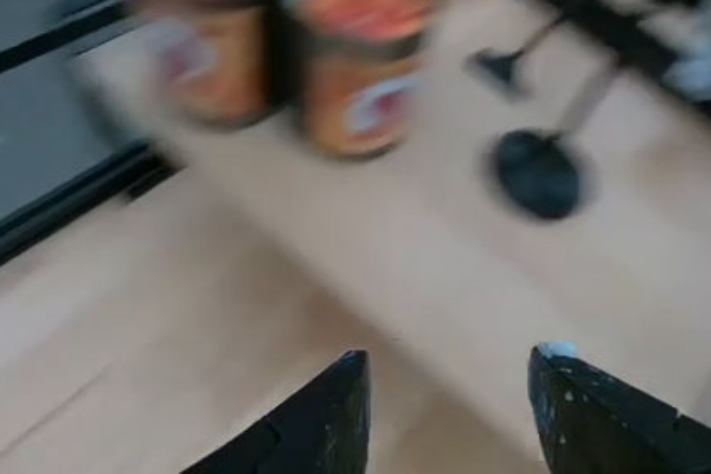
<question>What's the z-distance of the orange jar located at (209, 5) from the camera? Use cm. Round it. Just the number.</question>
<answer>24</answer>
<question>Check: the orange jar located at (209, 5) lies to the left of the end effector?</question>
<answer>yes</answer>
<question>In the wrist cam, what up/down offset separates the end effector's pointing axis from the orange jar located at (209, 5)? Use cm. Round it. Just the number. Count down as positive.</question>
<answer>-9</answer>
